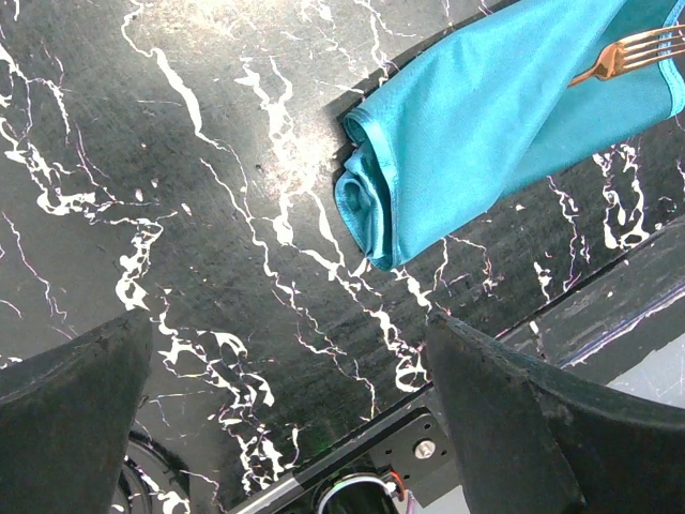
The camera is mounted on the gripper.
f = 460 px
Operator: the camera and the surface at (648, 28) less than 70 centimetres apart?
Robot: Yes.
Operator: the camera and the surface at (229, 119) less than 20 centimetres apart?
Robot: No.
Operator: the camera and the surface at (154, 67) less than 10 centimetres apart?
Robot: No.
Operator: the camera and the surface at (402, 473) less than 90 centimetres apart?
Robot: Yes.
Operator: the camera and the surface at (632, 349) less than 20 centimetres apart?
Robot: No.
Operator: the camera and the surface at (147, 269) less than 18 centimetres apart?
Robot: No.
